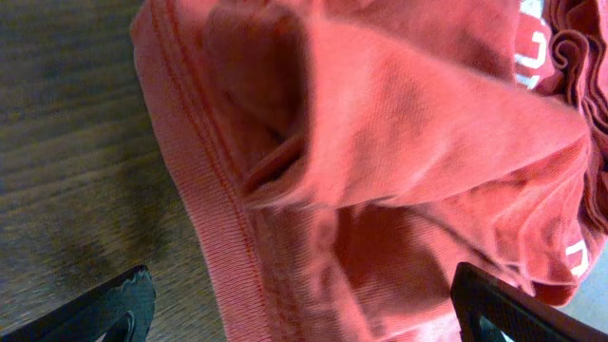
The distance from the camera to the spot at pixel column 368, row 166 comes out to 7 cm.
Measured point to point, the spot at pixel column 434, row 327 and the spot at pixel column 565, row 197 are 11 cm apart.
The spot at pixel column 355, row 259 is at a depth of 9 cm.
The vector from the spot at pixel column 520, row 269 to the spot at pixel column 368, row 166 has a length of 10 cm.
The depth of the spot at pixel column 511, row 70 is 14 cm.
The straight-line distance between the spot at pixel column 511, row 70 and the spot at pixel column 469, row 112 is 9 cm.
Relative to the camera, the spot at pixel column 434, row 327 sits at a depth of 11 cm.
The spot at pixel column 565, row 197 sits deeper in the scene than the spot at pixel column 469, row 112, by 7 cm.
